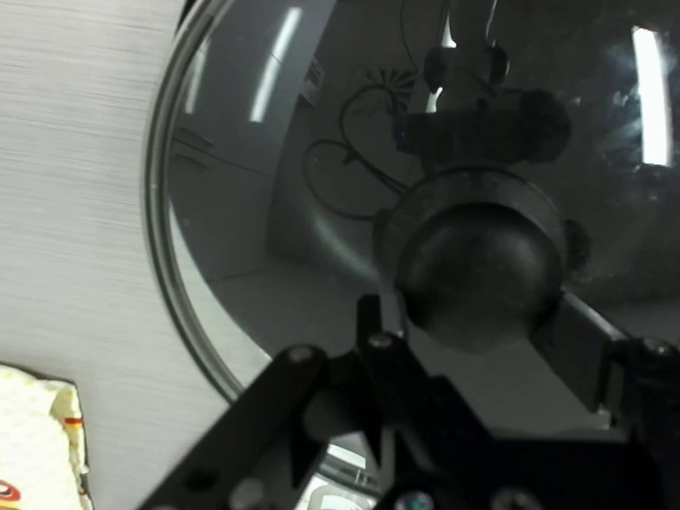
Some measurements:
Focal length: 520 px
Work out how far the dark round knob at 479,262 is from pixel 7,61. Measure in m. A rough figure will do. 0.34m
How long would a straight line from pixel 239,438 to pixel 234,188 be in m? A rough figure will do. 0.16m
Next, the distance between pixel 593,365 and pixel 86,216. Measure in m. A rough figure will do. 0.36m
